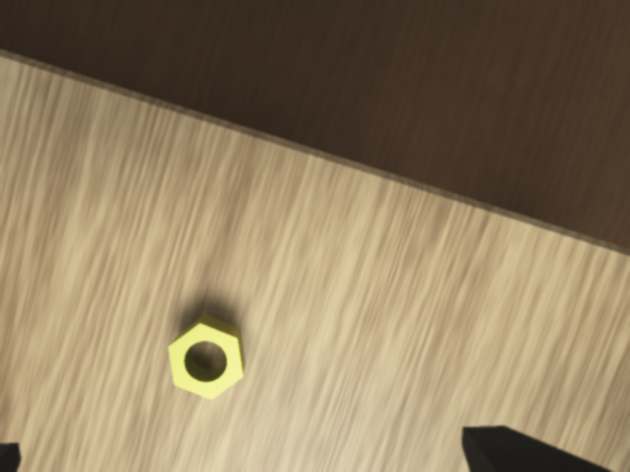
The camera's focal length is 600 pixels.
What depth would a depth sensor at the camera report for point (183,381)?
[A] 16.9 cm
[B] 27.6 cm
[A]
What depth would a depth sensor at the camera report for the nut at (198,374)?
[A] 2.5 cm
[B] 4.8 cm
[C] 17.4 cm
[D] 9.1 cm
[C]
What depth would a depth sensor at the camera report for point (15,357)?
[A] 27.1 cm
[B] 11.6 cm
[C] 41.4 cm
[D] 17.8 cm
[D]
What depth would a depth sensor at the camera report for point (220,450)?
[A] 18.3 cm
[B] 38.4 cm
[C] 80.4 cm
[A]
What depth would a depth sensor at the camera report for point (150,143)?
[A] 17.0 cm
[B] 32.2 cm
[A]
